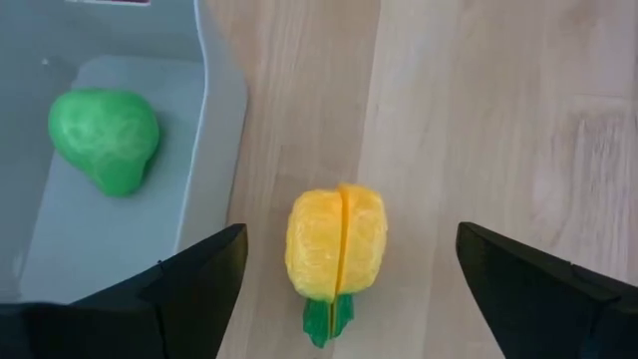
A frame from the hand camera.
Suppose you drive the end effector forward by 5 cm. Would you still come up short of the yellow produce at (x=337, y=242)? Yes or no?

no

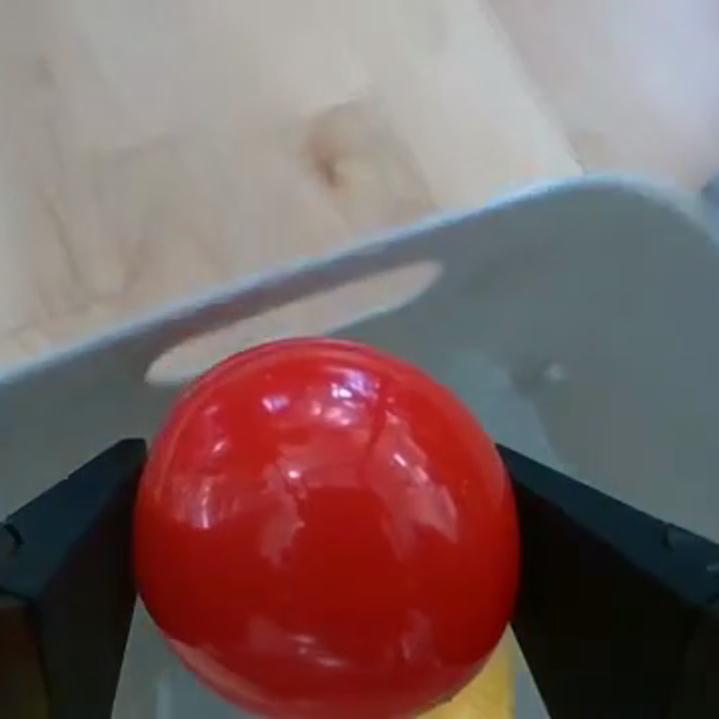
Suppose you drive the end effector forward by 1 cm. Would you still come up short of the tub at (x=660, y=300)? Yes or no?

yes

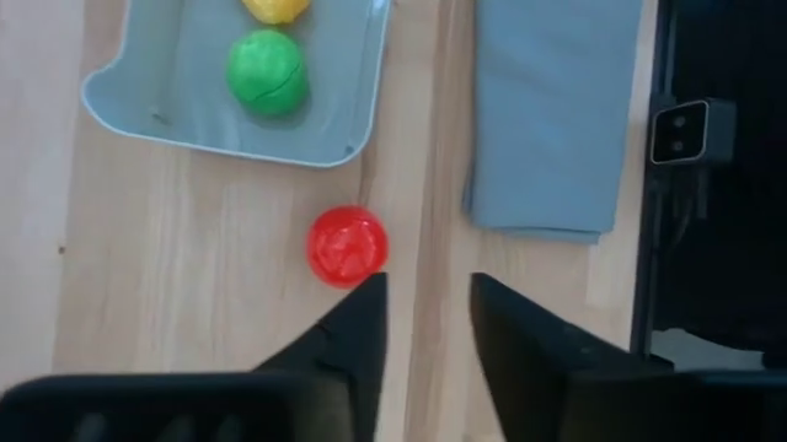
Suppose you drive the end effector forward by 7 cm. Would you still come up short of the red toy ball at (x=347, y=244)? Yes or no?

yes

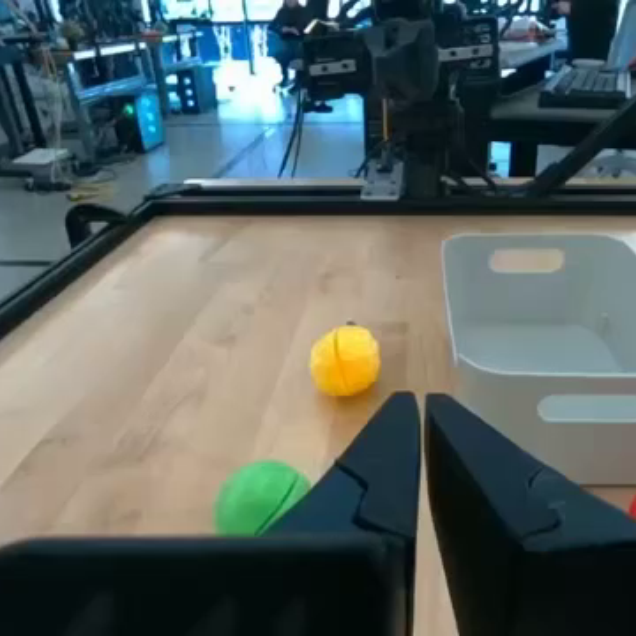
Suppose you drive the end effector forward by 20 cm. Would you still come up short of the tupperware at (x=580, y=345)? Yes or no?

yes

